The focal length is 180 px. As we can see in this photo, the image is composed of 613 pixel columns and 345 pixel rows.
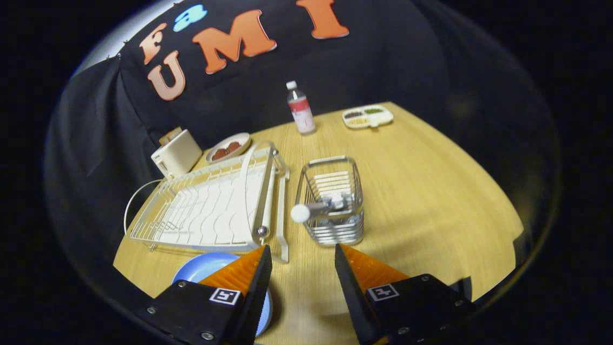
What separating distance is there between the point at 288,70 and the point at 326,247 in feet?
2.17

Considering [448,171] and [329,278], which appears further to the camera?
[448,171]

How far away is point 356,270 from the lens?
0.09m

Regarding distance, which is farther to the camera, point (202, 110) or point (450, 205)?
point (202, 110)

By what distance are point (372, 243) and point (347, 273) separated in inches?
5.43

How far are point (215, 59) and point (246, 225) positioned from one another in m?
0.76

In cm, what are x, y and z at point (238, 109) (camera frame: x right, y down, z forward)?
(-29.0, -31.2, 68.3)

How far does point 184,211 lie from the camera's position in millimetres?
374

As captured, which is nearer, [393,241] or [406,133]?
[393,241]

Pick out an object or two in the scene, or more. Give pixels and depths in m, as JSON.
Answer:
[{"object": "white toaster", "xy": [176, 155], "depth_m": 0.524}, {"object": "white dish rack", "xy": [208, 206], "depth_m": 0.365}, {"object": "blue plate", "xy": [206, 267], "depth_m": 0.216}, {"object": "red label", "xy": [300, 107], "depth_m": 0.462}, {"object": "divided white tray", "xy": [367, 116], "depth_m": 0.487}, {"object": "wooden table", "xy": [435, 190], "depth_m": 0.239}]

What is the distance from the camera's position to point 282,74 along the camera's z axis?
57.6cm

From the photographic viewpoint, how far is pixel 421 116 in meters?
0.63

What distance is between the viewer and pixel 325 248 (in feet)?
0.74

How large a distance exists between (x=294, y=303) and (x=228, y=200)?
28.3 centimetres

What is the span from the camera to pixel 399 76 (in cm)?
53.1

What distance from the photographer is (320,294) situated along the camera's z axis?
168 millimetres

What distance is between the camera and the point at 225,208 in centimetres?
34.8

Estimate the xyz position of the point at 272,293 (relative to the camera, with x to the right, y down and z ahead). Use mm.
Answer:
(-43, 185, 182)
